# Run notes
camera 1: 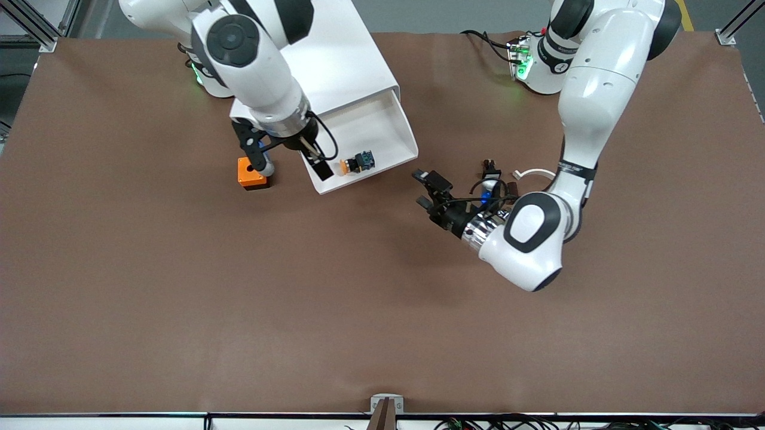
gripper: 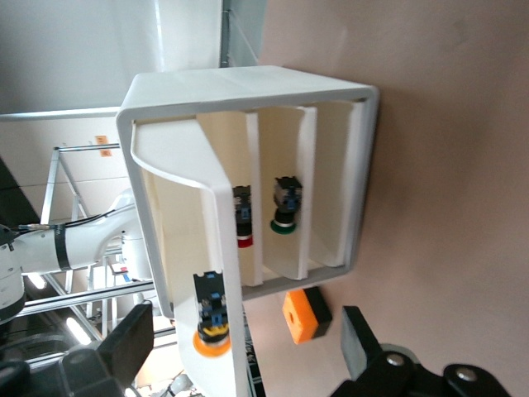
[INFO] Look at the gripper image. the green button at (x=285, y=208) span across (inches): 1.3
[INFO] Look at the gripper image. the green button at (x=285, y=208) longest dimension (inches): 3.2
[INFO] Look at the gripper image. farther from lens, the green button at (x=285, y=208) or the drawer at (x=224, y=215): green button
